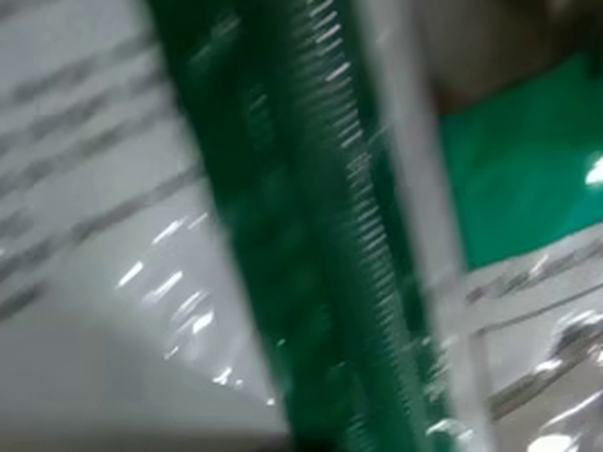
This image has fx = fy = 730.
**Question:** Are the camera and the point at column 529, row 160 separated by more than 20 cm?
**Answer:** No

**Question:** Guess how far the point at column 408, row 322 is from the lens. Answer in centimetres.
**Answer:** 10.1 cm

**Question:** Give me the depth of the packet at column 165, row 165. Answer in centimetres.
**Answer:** 7.7 cm

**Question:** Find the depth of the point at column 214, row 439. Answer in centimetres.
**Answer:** 9.2 cm

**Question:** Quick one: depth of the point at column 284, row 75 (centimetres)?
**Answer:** 8.0 cm

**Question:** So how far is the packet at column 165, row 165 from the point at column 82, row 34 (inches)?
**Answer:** 0.6 in

